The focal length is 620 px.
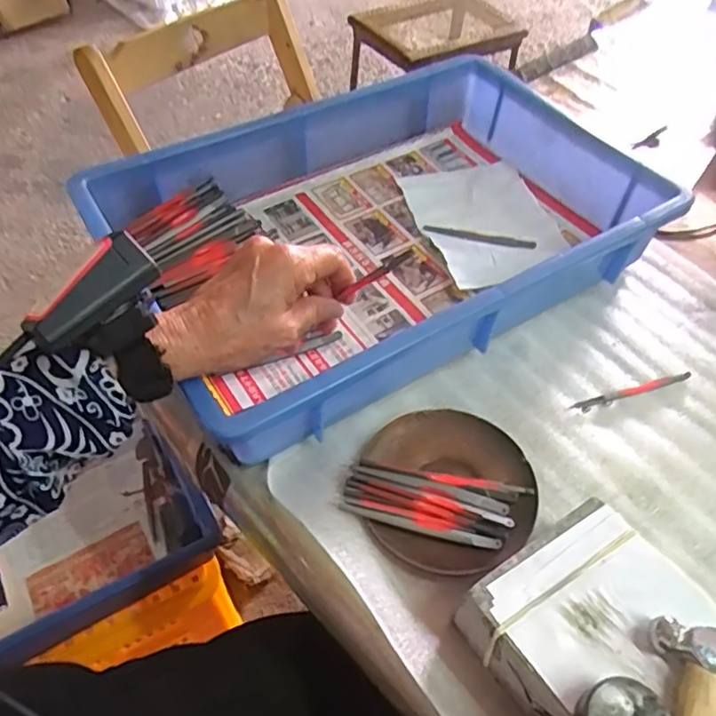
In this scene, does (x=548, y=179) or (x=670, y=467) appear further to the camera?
(x=548, y=179)

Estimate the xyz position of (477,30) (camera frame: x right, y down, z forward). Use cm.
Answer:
(27.0, -73.9, 139.3)

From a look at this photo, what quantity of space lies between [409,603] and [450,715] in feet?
0.200

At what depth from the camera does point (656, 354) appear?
49.5 centimetres

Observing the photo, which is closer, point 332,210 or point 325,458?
point 325,458

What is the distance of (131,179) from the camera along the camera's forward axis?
51.1cm

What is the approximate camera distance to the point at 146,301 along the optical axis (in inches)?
12.81

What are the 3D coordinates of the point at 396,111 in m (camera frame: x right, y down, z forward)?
(0.038, -0.242, 0.606)

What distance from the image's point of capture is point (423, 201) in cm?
59.5

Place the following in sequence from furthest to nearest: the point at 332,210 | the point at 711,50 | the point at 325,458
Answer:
the point at 711,50
the point at 332,210
the point at 325,458

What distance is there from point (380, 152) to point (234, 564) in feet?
2.060

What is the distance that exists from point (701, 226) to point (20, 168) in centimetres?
150.9

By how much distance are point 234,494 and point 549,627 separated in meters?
0.220

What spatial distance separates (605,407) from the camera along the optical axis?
18.14 inches

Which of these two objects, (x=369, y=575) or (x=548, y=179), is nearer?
(x=369, y=575)

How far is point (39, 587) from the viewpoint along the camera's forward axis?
0.650m

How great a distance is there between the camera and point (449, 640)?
0.358 m

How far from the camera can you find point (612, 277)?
1.749ft

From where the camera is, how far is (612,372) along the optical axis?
482 millimetres

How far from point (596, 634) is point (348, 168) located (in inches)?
18.77

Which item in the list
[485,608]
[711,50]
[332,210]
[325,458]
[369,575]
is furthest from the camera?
[711,50]

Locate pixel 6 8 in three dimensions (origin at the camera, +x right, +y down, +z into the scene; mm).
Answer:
(-1117, -1111, 1961)

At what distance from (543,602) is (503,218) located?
0.376 meters
